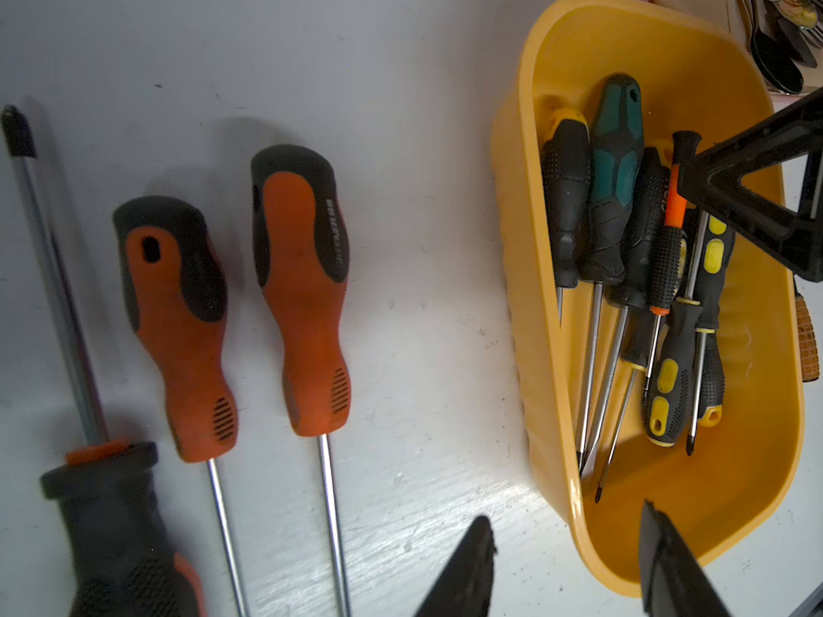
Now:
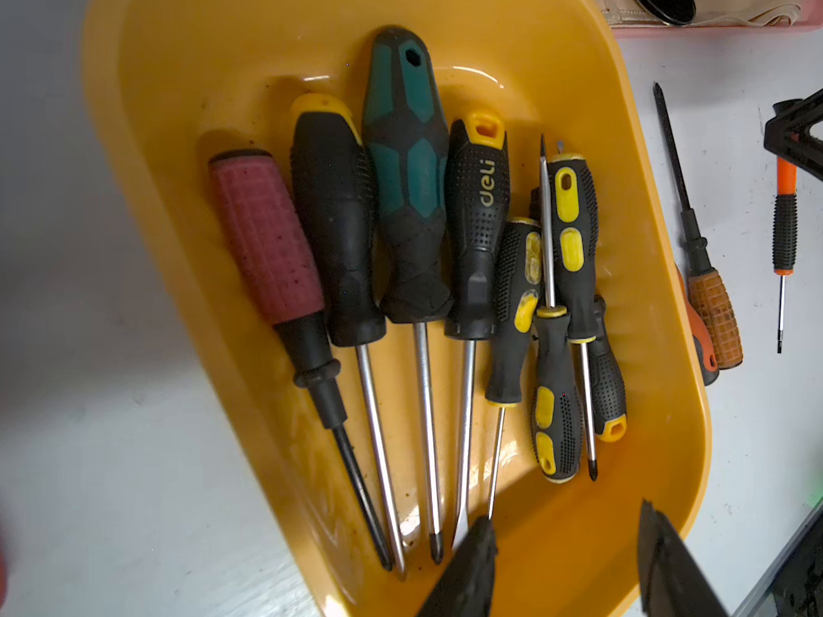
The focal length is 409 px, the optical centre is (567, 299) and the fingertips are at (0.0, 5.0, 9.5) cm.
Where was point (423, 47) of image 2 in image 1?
[639, 89]
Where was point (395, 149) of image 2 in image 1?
[612, 155]
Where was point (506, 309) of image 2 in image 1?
[656, 291]
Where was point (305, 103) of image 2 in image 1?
[565, 113]
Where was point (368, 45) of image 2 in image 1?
[603, 83]
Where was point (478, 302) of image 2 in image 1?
[640, 280]
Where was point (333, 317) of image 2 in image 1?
[551, 264]
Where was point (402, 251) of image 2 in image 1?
[602, 228]
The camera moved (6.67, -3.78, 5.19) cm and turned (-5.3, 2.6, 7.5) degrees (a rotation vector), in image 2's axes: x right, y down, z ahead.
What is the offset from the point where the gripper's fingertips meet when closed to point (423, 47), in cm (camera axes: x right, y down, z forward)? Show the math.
Same point in image 1: (639, 89)
Lens distortion: small
With the camera's turn undone = (639, 89) rotated by (5.3, -2.6, -7.5) degrees = (592, 33)
Disparity in x = 592 - 423 = 169 px
Pixels from centre = 592 - 567 = 25 px
Depth = (focal length * move right - pixels from centre * move ahead) / disparity = (409 * 6.67 - 25 * 5.19) / 169 = (2728.03 - 129.75) / 169 = 2598.28 / 169 = 15.4 cm
Right of the camera ~ -5.4 cm
Down from the camera ~ -8.9 cm
Offset = (right, down, depth) - fingertips = (-5.4, -8.9, 15.4) - (0.0, 5.0, 9.5) = (-5.4, -13.9, 5.9) cm
Is that point where the fingertips would close? no
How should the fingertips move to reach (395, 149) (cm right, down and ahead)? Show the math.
Same point in image 1: (612, 155)
Lens distortion: small
With the camera's turn undone = (612, 155) rotated by (5.3, -2.6, -7.5) degrees = (572, 108)
Disparity in x = 572 - 395 = 177 px
Pixels from centre = 572 - 567 = 5 px
Depth = (focal length * move right - pixels from centre * move ahead) / disparity = (409 * 6.67 - 5 * 5.19) / 177 = (2728.03 - 25.95) / 177 = 2702.08 / 177 = 15.3 cm
Right of the camera ~ -6.4 cm
Down from the camera ~ -5.3 cm
Offset = (right, down, depth) - fingertips = (-6.4, -5.3, 15.3) - (0.0, 5.0, 9.5) = (-6.4, -10.3, 5.8) cm
Is that point where the fingertips would close? no
